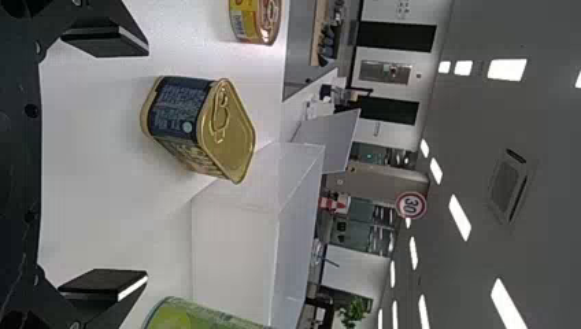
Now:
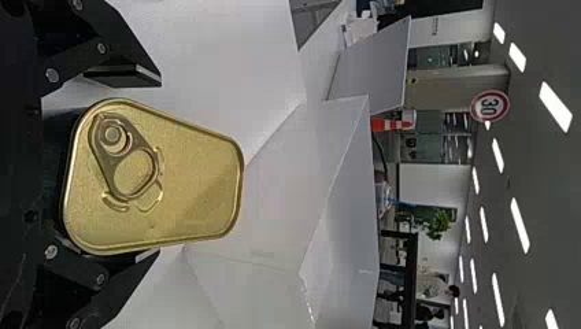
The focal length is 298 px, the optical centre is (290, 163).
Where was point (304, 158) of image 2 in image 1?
[279, 169]
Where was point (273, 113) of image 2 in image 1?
[257, 139]
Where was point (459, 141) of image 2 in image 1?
[383, 234]
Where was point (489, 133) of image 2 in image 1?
[409, 232]
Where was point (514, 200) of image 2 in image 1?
[422, 297]
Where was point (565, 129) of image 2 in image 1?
[465, 238]
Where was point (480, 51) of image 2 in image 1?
[409, 159]
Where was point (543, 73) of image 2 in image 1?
[454, 187]
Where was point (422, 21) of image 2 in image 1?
[367, 122]
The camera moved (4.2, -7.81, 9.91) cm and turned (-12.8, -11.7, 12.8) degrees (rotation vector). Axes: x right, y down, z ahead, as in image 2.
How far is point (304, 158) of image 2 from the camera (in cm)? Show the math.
Match in image 1: (279, 169)
Lens distortion: small
With the camera's turn undone = (279, 169) rotated by (12.8, 11.7, -12.8) degrees = (334, 97)
Parallax in y = 97 − 158 = -61 px
Pixels from centre = 97 − 163 = -66 px
Depth = (focal length × move down − pixels from centre × move ahead) ÷ parallax = (298 × (-7.81) − (-66) × 9.91) ÷ (-61) = (-2327.38 − (-654.06)) ÷ (-61) = -1673.32 ÷ (-61) = 27.4 cm
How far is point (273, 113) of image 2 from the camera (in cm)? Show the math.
Match in image 1: (257, 139)
Lens distortion: small
With the camera's turn undone = (257, 139) rotated by (12.8, 11.7, -12.8) degrees = (305, 72)
Parallax in y = 72 − 113 = -41 px
Pixels from centre = 72 − 163 = -91 px
Depth = (focal length × move down − pixels from centre × move ahead) ÷ parallax = (298 × (-7.81) − (-91) × 9.91) ÷ (-41) = (-2327.38 − (-901.81)) ÷ (-41) = -1425.57 ÷ (-41) = 34.8 cm
